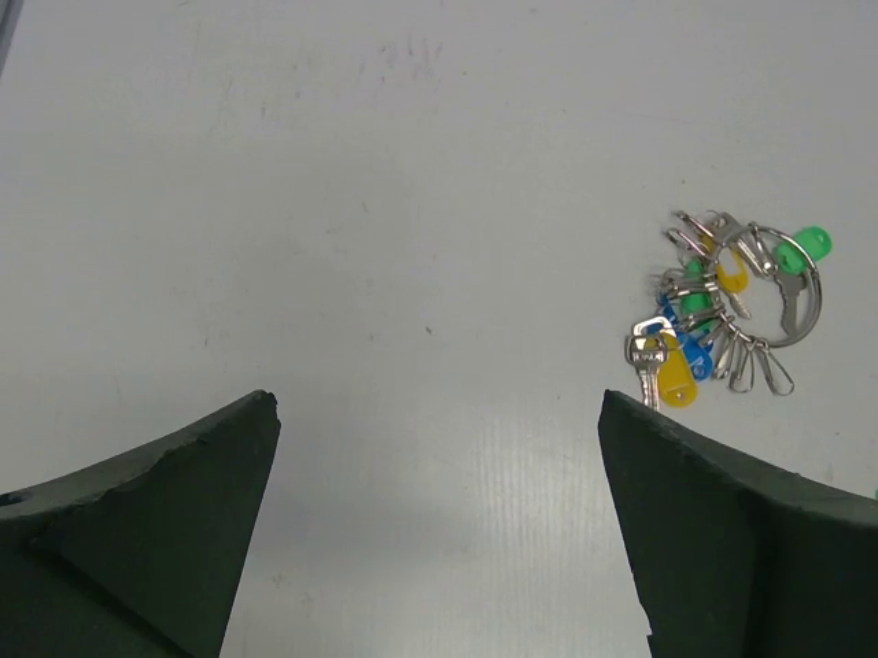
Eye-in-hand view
Operator: On a centred gripper, which side is a bumper pad against the green key at column 815, row 240 least needed, left or right?
Robot: left
Operator: Suppose the green key at column 815, row 240 gets carried past the yellow tag at column 678, row 390 to its far side. Would it go left or right across the image?
Robot: left
